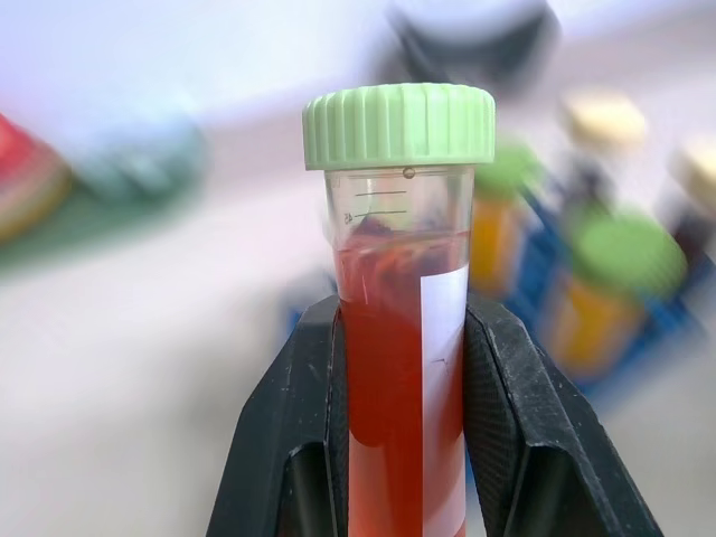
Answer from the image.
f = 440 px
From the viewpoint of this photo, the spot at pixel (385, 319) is 7.9 cm away.
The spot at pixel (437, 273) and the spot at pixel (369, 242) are 1.3 cm apart.
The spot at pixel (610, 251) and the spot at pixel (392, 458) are 13.3 cm apart.
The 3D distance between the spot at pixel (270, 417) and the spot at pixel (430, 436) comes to 3.5 cm.
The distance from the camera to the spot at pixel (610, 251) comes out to 17.3 cm.
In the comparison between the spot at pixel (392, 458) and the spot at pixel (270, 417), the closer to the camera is the spot at pixel (270, 417).
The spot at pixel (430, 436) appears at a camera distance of 8.4 cm.
